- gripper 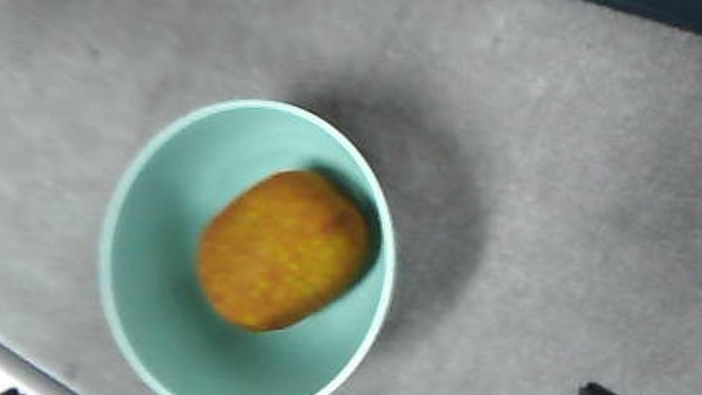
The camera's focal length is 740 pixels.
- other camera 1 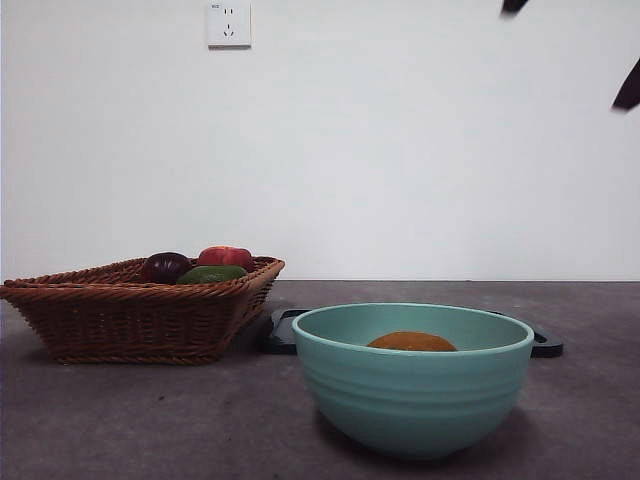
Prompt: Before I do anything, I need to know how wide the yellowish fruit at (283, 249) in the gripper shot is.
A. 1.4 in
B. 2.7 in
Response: B

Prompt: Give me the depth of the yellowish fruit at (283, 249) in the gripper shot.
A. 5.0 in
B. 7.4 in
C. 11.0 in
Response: C

